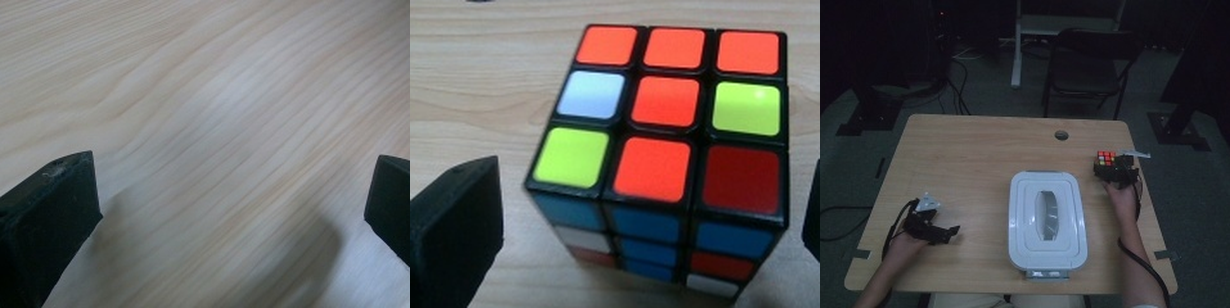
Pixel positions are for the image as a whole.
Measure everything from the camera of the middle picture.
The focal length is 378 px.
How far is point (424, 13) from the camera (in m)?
0.227
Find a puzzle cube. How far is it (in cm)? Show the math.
Pixel: (663, 167)
Opposite edges: (534, 155), (789, 166)
Apparent size = sqrt((789 - 534)^2 + (166 - 155)^2) = 255 px
Real size ≈ 5.3 cm
Depth = focal length * real size / apparent size = 378 * 5.3 / 255 = 7.9 cm
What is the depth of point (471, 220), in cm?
7.8
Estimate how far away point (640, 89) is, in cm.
8.5
